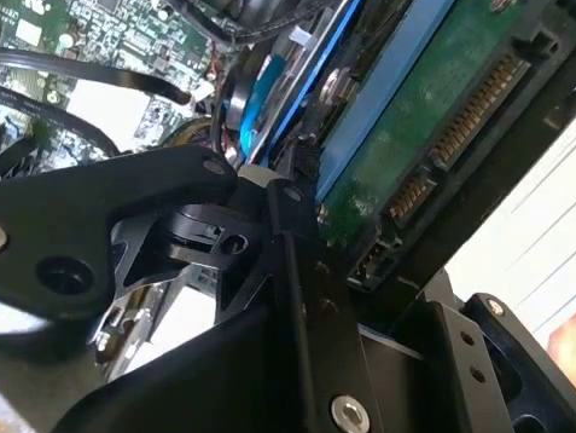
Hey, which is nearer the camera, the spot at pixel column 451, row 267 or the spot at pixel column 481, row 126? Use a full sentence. In this photo, of the spot at pixel column 451, row 267 and the spot at pixel column 481, row 126, the one closer to the camera is the spot at pixel column 481, row 126.
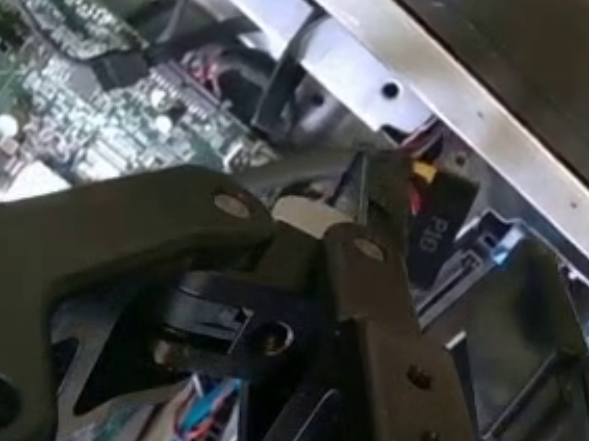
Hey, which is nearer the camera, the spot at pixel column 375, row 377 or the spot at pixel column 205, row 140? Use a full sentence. In this photo, of the spot at pixel column 375, row 377 and the spot at pixel column 205, row 140, the one closer to the camera is the spot at pixel column 375, row 377.
